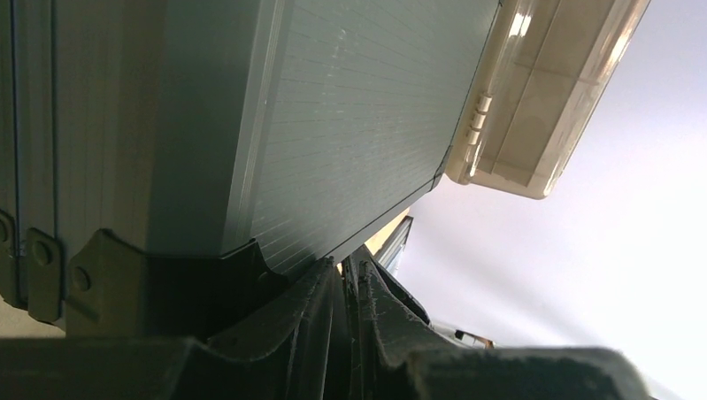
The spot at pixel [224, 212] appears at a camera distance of 0.085 meters.
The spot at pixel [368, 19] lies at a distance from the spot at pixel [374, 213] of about 0.102 meters.
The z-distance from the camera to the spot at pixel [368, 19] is 0.113 meters.
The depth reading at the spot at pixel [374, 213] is 0.196 meters.
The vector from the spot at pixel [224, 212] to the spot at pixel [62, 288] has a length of 0.047 meters.
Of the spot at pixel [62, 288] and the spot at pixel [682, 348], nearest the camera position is the spot at pixel [62, 288].
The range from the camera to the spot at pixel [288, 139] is 0.099 meters.
